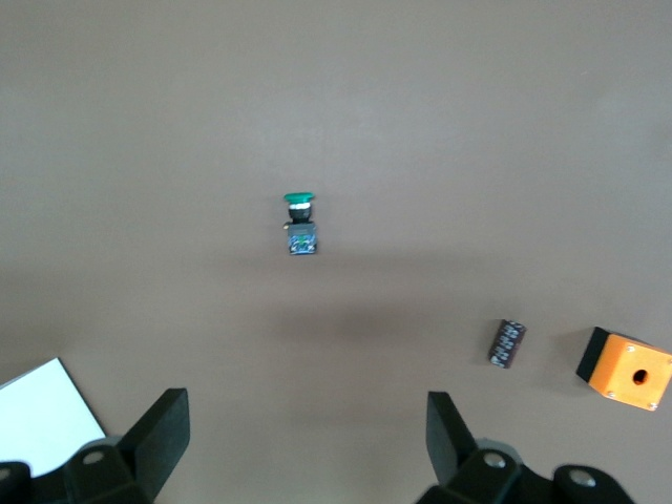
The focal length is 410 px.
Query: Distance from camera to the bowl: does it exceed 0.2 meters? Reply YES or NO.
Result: can't see any bowl
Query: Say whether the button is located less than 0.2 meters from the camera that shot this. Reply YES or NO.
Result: NO
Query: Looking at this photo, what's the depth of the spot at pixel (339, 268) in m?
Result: approx. 0.556 meters
